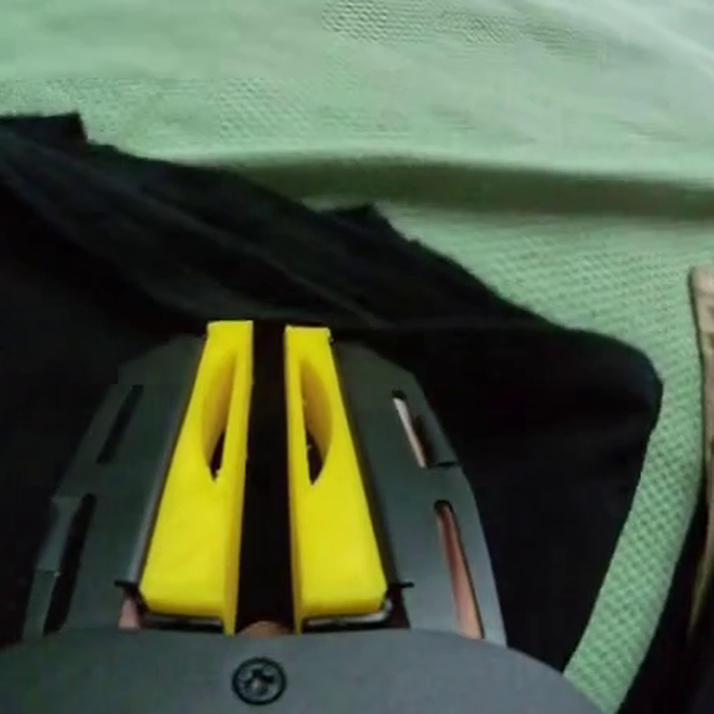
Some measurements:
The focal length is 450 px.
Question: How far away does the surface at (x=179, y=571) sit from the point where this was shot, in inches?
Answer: 2.4

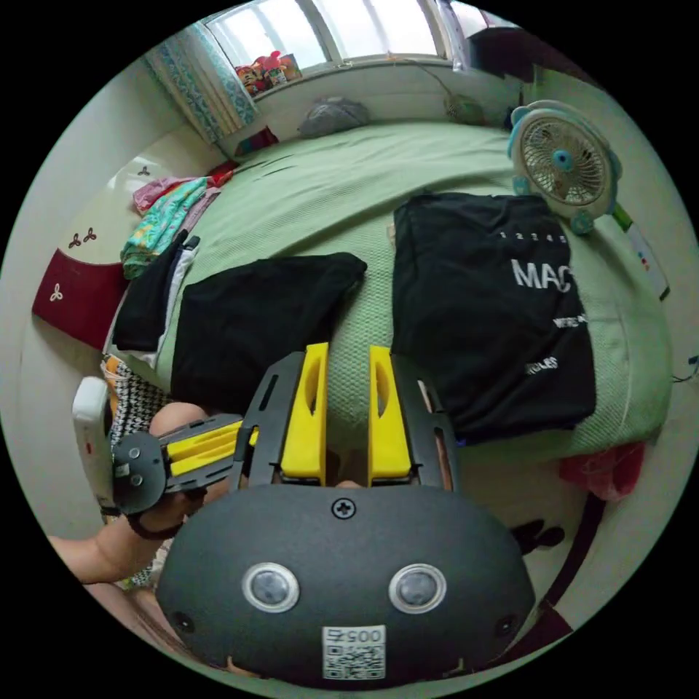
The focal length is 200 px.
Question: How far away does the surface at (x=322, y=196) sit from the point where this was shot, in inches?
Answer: 16.6

